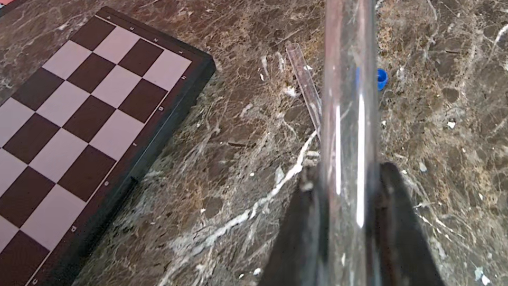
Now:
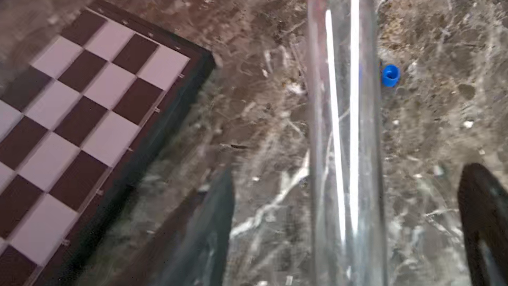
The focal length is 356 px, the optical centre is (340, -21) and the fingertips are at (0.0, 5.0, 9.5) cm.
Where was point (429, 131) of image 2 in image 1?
[415, 131]
